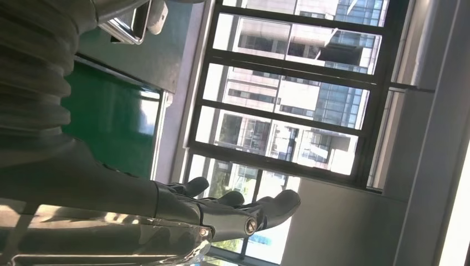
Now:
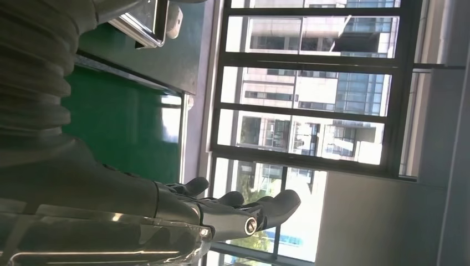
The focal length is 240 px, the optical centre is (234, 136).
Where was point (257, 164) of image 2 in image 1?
[234, 164]
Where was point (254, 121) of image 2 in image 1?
[235, 119]
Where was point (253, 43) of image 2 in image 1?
[242, 42]
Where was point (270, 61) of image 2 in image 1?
[256, 63]
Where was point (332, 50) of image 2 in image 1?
[317, 58]
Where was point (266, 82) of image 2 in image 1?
[251, 83]
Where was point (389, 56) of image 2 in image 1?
[369, 71]
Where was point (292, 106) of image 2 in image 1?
[274, 108]
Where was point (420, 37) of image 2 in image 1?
[398, 57]
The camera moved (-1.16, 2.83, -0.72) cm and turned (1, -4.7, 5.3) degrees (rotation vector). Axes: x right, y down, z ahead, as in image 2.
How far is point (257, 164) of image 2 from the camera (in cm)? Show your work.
Match in image 1: (234, 164)
Lens distortion: small
With the camera's turn undone = (234, 164) rotated by (-1, 4.7, -5.3) degrees = (257, 167)
Parallax in y = 167 - 164 = 3 px, too small to triangulate
Depth ~ 255.1 cm
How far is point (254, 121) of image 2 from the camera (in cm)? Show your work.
Match in image 1: (235, 119)
Lens distortion: small
With the camera's turn undone = (235, 119) rotated by (-1, 4.7, -5.3) degrees = (253, 122)
Parallax in x = 253 - 254 = -1 px, too small to triangulate
Depth ~ 257.1 cm
